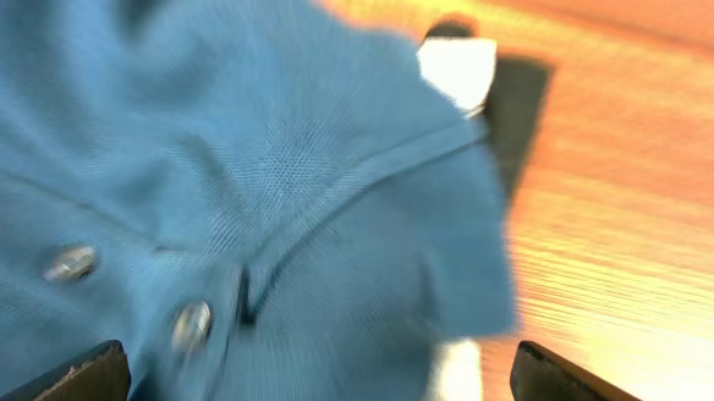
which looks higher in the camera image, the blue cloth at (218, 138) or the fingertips The blue cloth at (218, 138).
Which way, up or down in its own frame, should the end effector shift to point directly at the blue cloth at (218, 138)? Up.
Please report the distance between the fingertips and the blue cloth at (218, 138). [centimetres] 7.9 cm.
